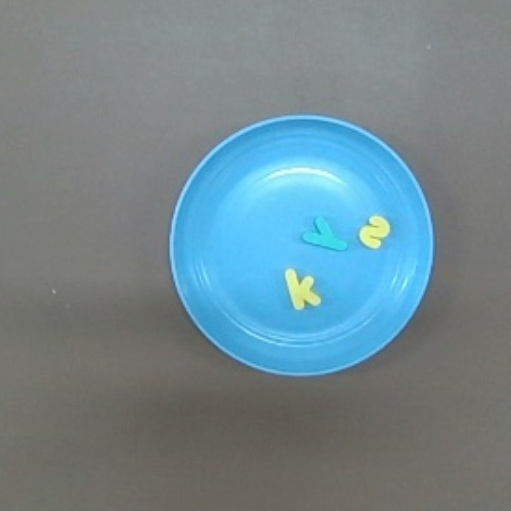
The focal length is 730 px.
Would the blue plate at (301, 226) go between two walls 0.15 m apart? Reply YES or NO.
NO

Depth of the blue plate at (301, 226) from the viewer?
0.559 m

